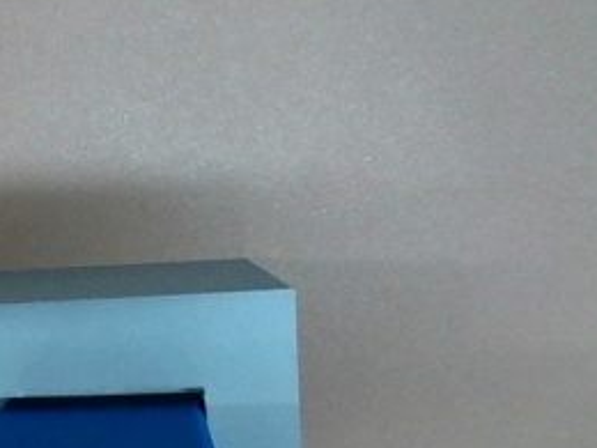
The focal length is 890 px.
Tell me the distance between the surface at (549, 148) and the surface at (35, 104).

15.6 centimeters

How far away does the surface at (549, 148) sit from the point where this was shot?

28.6 centimeters

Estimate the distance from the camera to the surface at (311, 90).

27.2 centimeters

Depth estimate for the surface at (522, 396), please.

28.7 centimeters

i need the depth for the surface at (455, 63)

28.0 centimeters

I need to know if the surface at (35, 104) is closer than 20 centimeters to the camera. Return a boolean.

False

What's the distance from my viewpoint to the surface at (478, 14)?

28.1 centimeters

